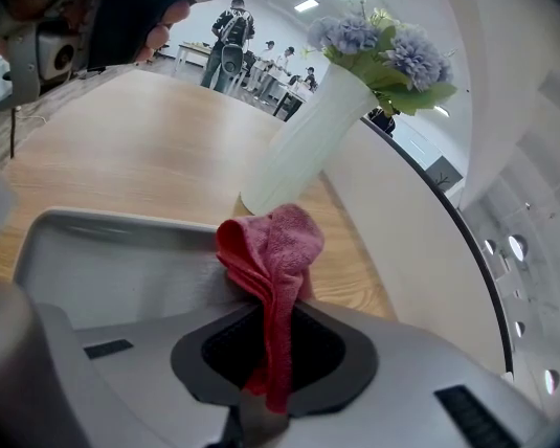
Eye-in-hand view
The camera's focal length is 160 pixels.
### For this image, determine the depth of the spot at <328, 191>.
50.0 cm

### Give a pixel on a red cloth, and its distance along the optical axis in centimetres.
<269, 261>, 10.3 cm

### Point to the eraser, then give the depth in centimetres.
This image doesn't seem to have an eraser in it.

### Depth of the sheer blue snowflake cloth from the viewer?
I don't see any sheer blue snowflake cloth in this image.

